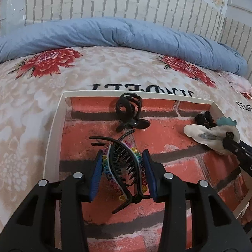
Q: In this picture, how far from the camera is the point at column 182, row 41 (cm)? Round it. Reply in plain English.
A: Approximately 48 cm.
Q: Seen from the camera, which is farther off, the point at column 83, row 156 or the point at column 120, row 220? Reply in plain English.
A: The point at column 83, row 156 is farther.
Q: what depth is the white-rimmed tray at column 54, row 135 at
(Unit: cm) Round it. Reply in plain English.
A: 12 cm or so.
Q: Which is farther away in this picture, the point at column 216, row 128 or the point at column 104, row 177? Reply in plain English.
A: Probably the point at column 216, row 128.
